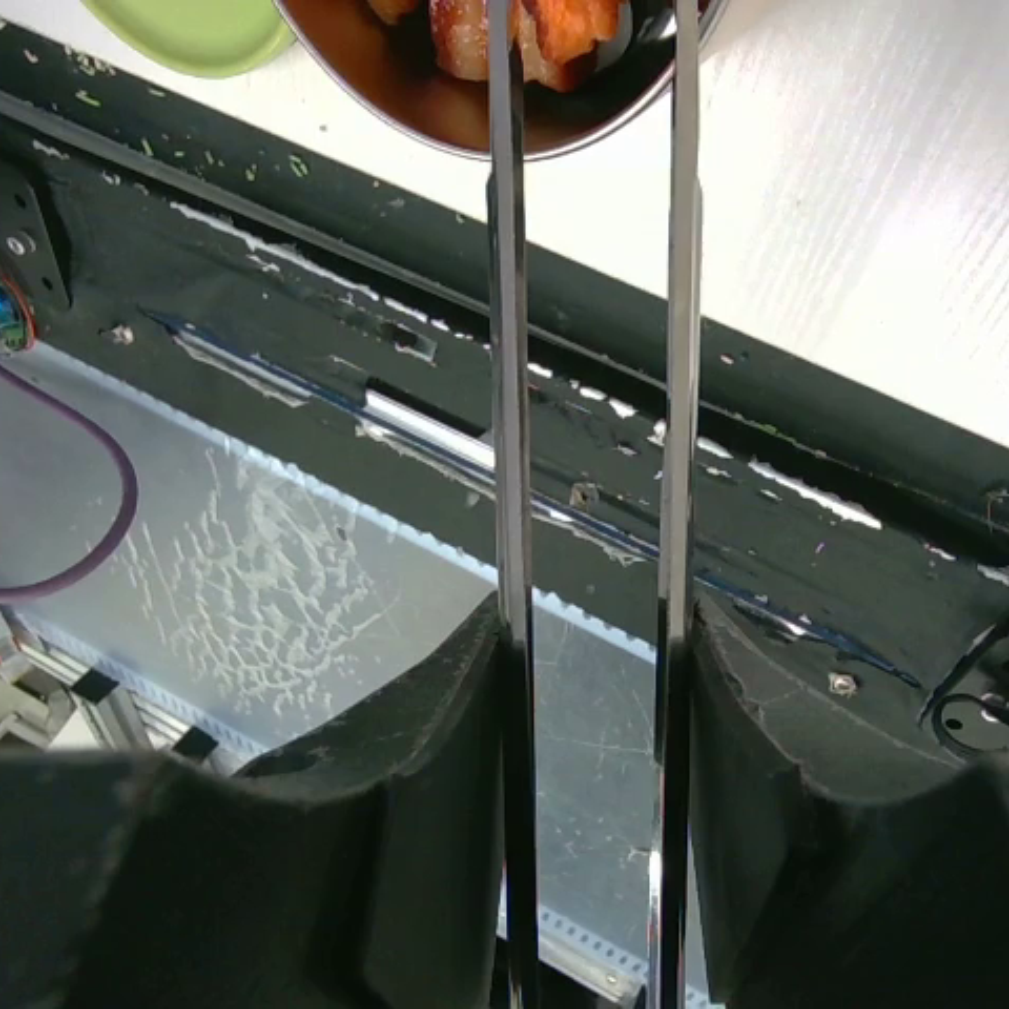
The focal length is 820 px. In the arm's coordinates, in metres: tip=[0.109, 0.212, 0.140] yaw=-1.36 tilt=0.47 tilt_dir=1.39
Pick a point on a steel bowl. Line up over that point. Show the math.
Steel bowl: at (377, 62)
Where the gripper would land: (791, 297)
Error right in the picture ≈ -0.092 m
Error up in the picture ≈ 0.065 m
Picture right, in the arm's axes = (cos(yaw), sin(yaw)) = (cos(-1.36), sin(-1.36)) = (0.209, -0.978)
Picture up, in the arm's axes = (-sin(yaw), cos(yaw)) = (0.978, 0.209)
Move = error right × picture right + error up × picture up = -0.092 × (0.209, -0.978) + 0.065 × (0.978, 0.209) = (0.044, 0.104) m
Target = tip + move = (0.109, 0.212) + (0.044, 0.104) = (0.153, 0.316) m
Distance to move = √(0.044² + 0.104²) = 0.113 m
Lined up already (within 0.02 m)? 0.113 ≥ 0.02, so no
